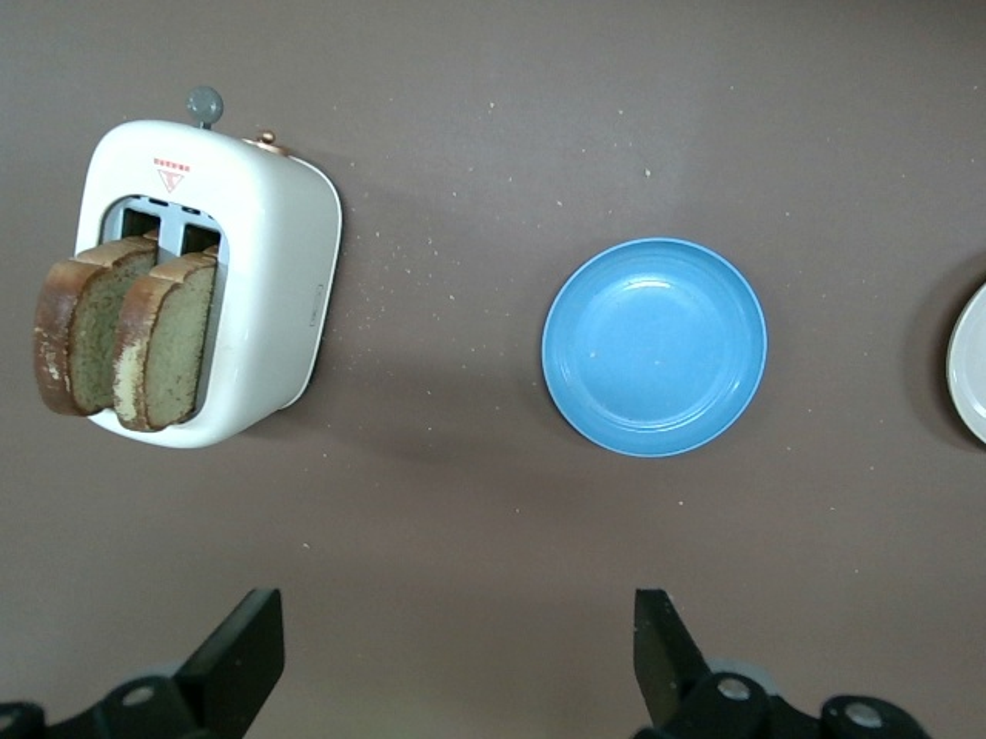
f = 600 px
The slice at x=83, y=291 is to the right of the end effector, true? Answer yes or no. No.
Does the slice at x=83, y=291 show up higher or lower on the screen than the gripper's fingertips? Higher.
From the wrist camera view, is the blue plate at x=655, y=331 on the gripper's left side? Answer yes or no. No.
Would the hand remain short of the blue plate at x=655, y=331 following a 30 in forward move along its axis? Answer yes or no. No.
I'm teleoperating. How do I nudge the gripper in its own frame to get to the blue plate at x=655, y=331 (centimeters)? Right by 15.3 cm, up by 6.9 cm, forward by 38.6 cm.
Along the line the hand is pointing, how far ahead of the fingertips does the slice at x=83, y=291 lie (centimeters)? 18.0 cm.
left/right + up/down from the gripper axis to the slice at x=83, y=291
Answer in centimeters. Left by 22.5 cm, up by 9.5 cm.
